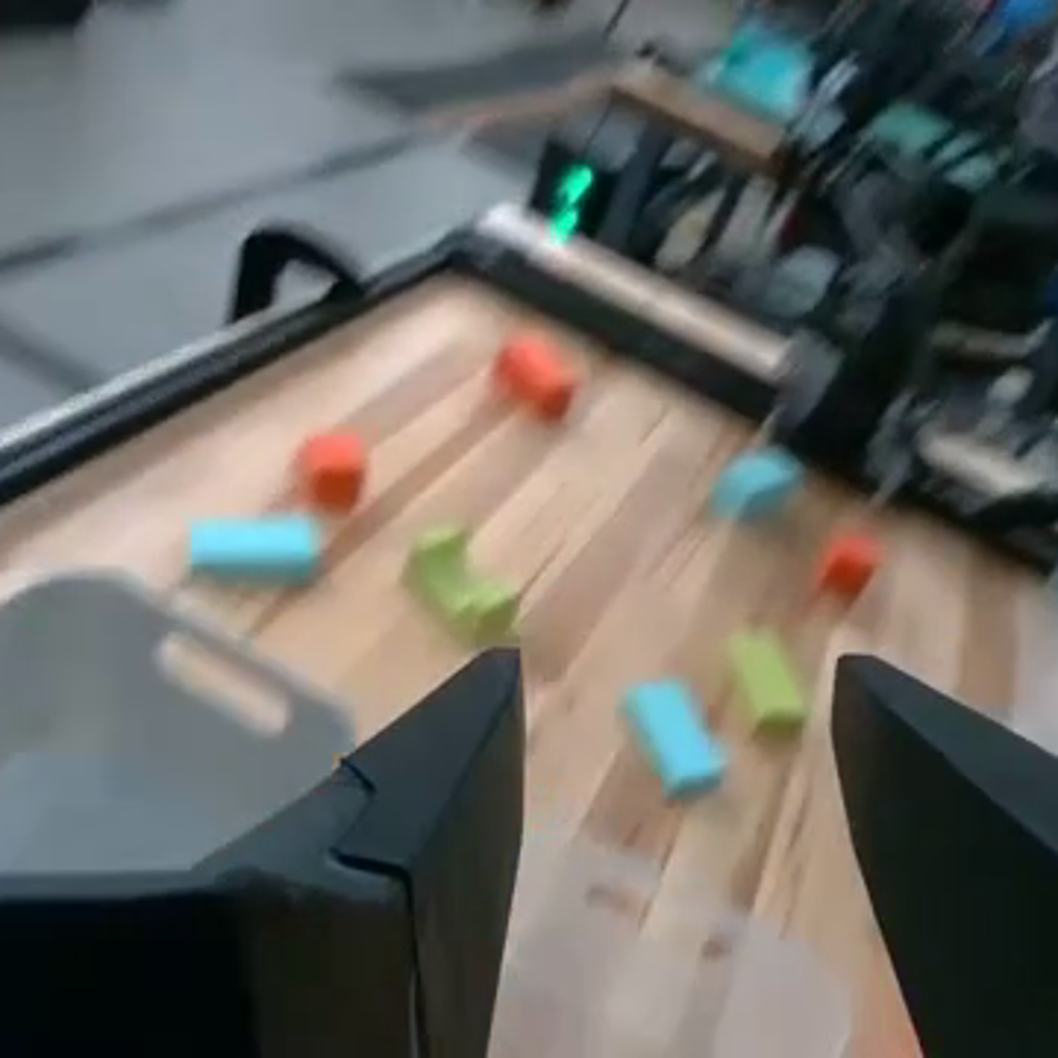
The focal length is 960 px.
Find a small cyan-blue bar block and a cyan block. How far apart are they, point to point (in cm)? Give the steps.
Small cyan-blue bar block: at (753, 486), depth ~ 67.3 cm
Cyan block: at (265, 548), depth ~ 48.3 cm
Offset in the image plane ~ 27.7 cm
Depth offset = 67.3 - 48.3 = 19.0 cm
Total distance = sqrt(offset in the image plane**2 + depth offset**2) = sqrt(27.7**2 + 19.0**2) = 33.6 cm
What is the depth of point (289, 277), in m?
0.697
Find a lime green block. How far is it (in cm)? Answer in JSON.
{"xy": [762, 662], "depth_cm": 55.4}
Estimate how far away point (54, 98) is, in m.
2.796
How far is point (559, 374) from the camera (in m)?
0.701
